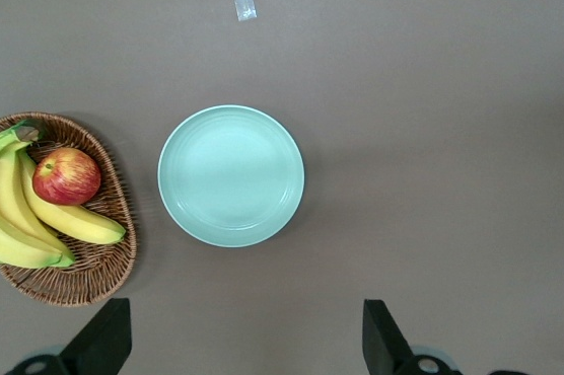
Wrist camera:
Question: Sorting the image centre and the apple by x ascending, which comes first, the object or the centre?
Answer: the object

Question: To slide the apple to the horizontal centre of the photo, which way should it move, left or right?
Answer: right

